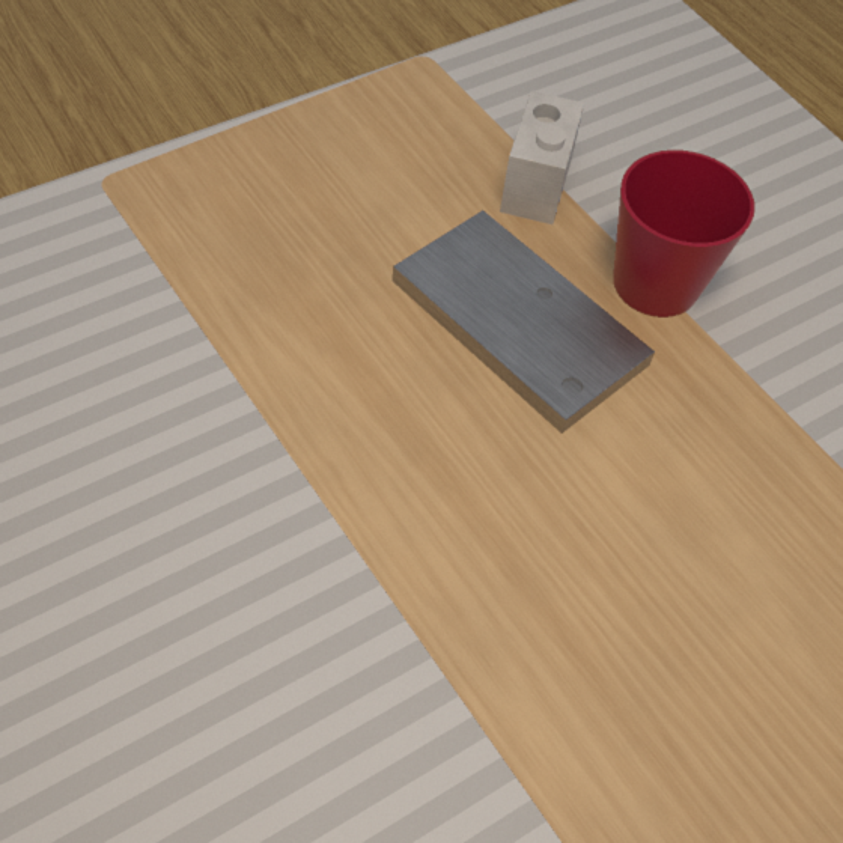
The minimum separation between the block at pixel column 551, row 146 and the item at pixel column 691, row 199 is 2 inches.
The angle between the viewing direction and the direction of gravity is 34 degrees.
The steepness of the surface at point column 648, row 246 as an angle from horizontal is 81 degrees.
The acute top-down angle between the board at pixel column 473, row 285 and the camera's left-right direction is 48 degrees.
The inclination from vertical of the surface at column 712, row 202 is 9 degrees.
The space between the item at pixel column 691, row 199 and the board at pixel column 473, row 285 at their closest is 1 inch.
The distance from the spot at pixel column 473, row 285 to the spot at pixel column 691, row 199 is 7 inches.
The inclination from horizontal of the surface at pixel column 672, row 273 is 81 degrees.
